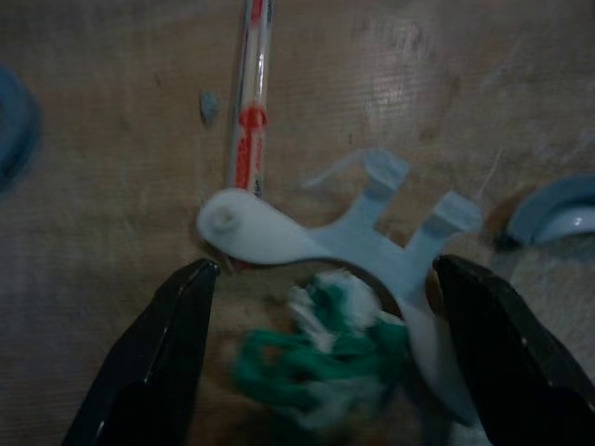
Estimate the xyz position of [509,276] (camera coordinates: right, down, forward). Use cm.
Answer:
(6.0, 1.6, 11.0)

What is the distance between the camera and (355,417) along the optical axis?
9.2 centimetres

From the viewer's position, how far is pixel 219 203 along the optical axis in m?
0.109

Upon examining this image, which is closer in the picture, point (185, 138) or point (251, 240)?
point (251, 240)

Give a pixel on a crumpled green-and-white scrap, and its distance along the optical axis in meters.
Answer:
(322,357), 0.091 meters

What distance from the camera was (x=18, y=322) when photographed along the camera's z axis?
0.115m

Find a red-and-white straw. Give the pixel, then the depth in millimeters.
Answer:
(251, 102), 132 millimeters

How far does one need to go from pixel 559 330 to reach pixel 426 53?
103mm

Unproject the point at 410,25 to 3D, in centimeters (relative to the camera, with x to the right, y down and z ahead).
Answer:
(4.3, -7.7, 14.8)

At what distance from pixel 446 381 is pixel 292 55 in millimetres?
122

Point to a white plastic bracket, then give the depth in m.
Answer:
(316, 246), 0.109 m

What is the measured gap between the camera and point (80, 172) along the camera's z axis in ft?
0.431

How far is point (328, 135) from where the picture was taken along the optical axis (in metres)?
0.131

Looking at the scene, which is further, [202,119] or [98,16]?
[98,16]

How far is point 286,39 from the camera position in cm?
14.9

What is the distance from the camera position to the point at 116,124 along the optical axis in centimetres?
13.7

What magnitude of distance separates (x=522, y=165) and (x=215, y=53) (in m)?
0.118

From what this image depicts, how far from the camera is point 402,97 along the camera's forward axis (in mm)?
136
